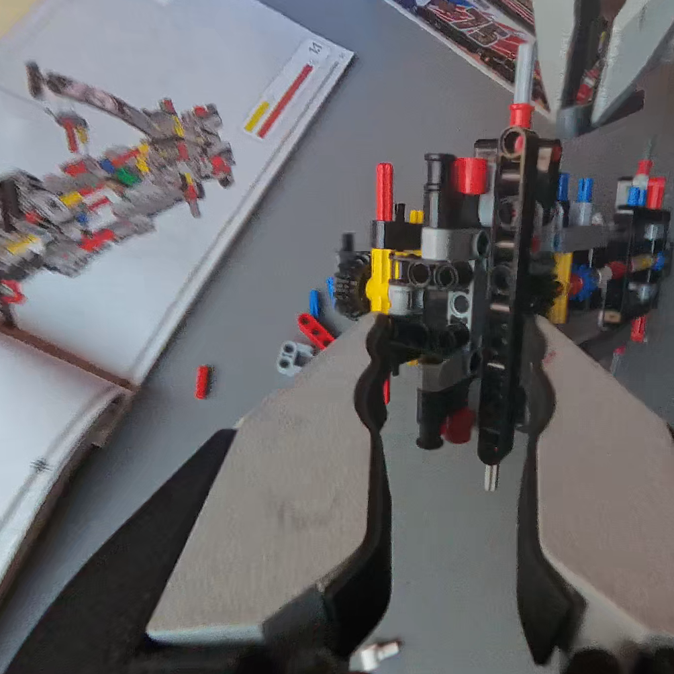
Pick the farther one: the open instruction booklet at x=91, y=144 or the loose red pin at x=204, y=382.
open instruction booklet
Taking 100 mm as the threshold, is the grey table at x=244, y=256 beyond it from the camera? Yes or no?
yes
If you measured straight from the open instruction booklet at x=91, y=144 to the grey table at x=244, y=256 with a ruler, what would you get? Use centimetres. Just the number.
9.3
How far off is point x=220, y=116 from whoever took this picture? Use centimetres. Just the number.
33.2
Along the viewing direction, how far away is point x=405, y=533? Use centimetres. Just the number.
25.9
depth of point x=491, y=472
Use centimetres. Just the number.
16.3
